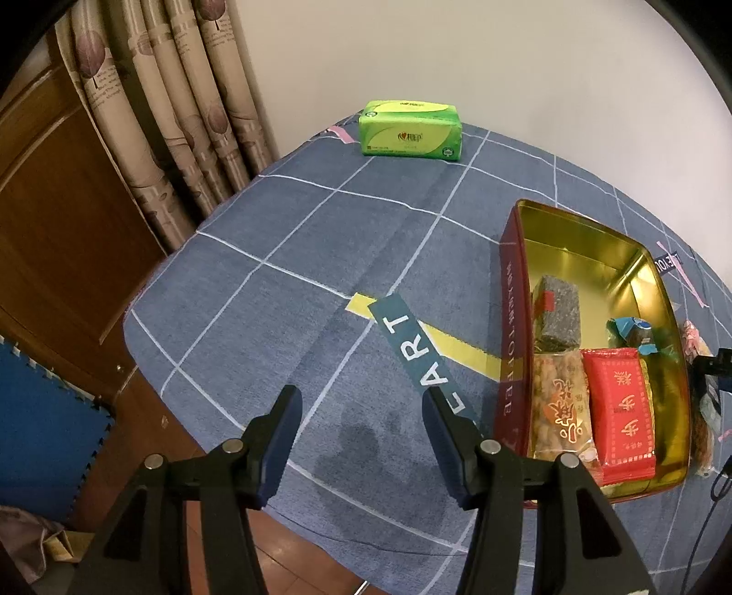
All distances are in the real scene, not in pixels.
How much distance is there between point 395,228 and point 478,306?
0.109 m

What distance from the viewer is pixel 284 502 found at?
0.146m

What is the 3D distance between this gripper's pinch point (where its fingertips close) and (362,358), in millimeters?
63

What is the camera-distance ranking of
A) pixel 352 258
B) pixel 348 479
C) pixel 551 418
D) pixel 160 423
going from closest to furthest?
pixel 551 418 < pixel 348 479 < pixel 352 258 < pixel 160 423

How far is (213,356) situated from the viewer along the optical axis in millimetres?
205

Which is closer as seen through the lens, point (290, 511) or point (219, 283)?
point (290, 511)

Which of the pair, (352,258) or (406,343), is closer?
(406,343)

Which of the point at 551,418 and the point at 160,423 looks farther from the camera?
the point at 160,423

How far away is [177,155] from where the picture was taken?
1.615 feet

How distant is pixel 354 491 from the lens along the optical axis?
148mm

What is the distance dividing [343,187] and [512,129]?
343mm

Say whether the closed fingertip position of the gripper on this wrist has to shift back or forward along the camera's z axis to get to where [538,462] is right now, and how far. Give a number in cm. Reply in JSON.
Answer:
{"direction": "back", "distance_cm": 6.6}

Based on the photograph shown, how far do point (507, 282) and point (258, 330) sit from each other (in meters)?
0.202

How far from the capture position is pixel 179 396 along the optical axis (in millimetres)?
188

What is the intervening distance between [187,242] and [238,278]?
115mm

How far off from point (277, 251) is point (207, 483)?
231 mm

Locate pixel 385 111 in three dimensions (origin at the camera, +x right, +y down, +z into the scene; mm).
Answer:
(32, -267, 295)

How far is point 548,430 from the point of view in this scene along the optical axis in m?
0.123

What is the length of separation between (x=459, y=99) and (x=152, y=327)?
575 millimetres

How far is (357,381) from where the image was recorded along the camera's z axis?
18.5 cm

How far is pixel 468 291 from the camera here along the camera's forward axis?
0.707ft

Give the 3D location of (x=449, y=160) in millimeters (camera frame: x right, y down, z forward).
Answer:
(119, -209, 323)

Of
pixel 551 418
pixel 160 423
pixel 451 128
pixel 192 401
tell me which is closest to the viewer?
pixel 551 418

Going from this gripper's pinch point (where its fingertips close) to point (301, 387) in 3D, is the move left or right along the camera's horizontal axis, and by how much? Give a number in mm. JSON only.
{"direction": "left", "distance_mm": 41}

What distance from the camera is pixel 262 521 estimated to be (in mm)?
542

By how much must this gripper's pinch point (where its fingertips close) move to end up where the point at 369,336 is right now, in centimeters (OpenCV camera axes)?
(0.7, -2.0, 7.0)

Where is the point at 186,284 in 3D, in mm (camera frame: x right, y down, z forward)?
(-180, -32, 249)
